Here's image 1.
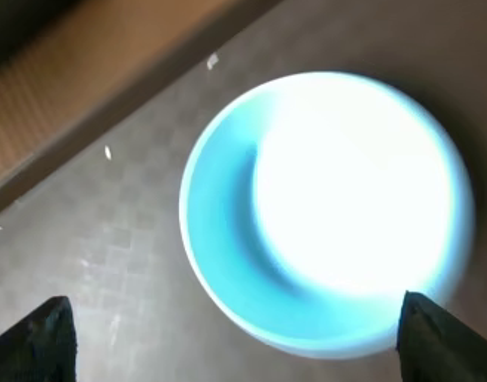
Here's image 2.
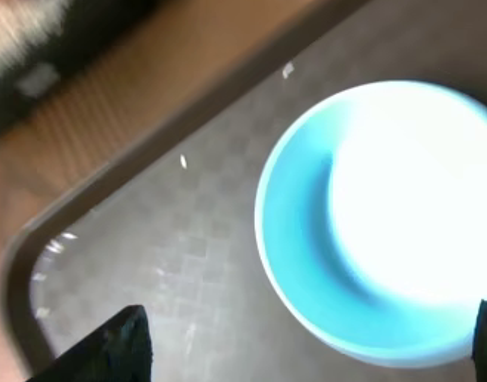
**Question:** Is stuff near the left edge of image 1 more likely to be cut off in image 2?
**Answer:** no

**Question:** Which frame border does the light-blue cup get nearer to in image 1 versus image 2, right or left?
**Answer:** left

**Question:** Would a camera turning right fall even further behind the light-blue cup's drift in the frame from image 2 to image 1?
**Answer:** yes

